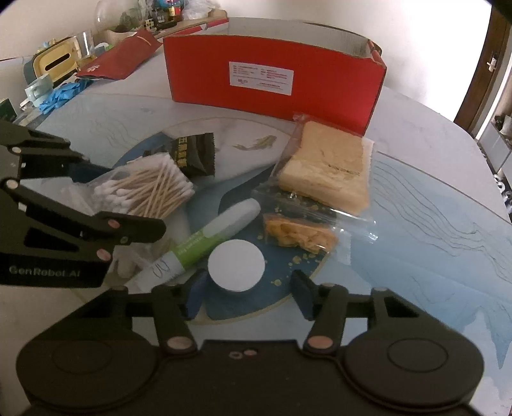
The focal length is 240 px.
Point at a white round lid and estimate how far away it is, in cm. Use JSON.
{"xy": [235, 263], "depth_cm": 14.3}
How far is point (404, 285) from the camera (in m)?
0.162
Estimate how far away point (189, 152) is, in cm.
20.2
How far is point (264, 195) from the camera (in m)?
0.211
